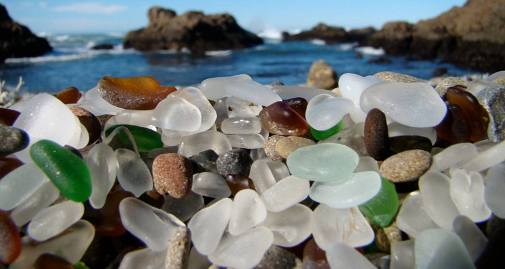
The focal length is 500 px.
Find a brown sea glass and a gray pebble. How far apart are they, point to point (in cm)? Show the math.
Brown sea glass: at (133, 91), depth: about 16.6 cm
Gray pebble: at (396, 77), depth: about 18.0 cm
Gap across the image: about 9.2 cm
Depth gap = 18.0 - 16.6 = 1.4 cm
Straight-line distance = sqrt(gap across the image^2 + depth gap^2) = sqrt(9.2^2 + 1.4^2) = 9.3 cm
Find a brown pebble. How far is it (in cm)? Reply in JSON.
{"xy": [377, 135], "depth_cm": 13.8}
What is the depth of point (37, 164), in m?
0.128
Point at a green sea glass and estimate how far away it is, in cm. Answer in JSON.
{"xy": [63, 169], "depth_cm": 12.8}
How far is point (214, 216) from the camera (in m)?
0.135
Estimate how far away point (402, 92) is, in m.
0.145
